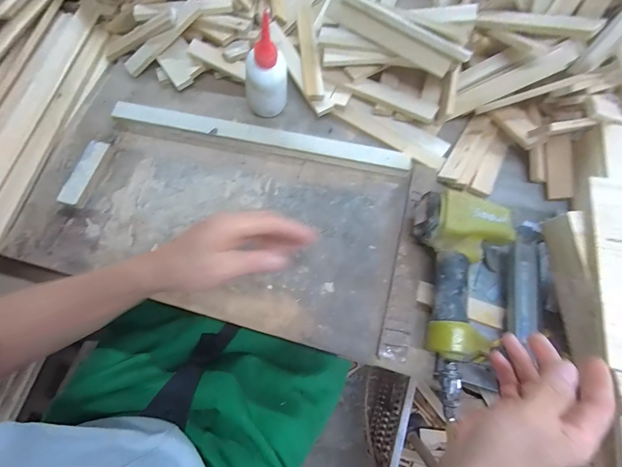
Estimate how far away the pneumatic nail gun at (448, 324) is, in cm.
35.5
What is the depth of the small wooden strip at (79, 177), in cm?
44.7
